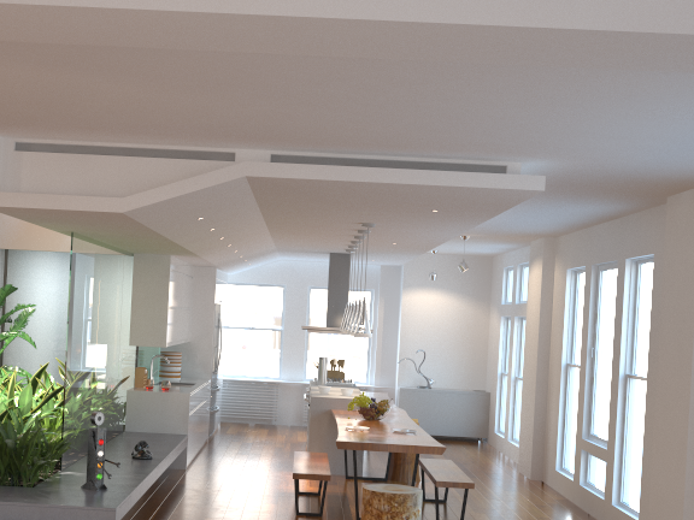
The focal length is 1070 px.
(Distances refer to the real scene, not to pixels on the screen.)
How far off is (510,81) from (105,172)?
3.01 metres

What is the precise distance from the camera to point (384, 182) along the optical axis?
6511mm

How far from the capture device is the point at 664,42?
352 centimetres

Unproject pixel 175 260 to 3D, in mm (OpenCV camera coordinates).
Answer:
(-1883, 6, 11646)

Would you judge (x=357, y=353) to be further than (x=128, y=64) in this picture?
Yes

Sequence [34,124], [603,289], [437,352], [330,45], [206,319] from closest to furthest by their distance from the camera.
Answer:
[330,45], [34,124], [603,289], [206,319], [437,352]

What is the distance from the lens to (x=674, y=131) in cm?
546

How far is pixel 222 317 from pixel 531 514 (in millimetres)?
6561

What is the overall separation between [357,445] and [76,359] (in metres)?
2.40

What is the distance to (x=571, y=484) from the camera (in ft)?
34.9

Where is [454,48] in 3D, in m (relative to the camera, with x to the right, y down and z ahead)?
(0.36, -0.71, 3.69)

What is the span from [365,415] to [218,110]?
559 cm

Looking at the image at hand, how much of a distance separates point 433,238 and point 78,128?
521 centimetres

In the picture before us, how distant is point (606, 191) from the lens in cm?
790

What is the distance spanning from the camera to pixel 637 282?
9329 millimetres

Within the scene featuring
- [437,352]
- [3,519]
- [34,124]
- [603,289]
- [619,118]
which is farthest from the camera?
[437,352]

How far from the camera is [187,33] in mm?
3609

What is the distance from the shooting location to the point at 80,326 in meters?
8.72

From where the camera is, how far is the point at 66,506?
22.4 ft

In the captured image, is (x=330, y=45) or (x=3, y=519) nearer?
(x=330, y=45)

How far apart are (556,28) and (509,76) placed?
1018 mm

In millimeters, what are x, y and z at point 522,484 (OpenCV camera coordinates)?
(1889, 2428, 11542)

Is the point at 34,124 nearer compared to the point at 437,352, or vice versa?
the point at 34,124
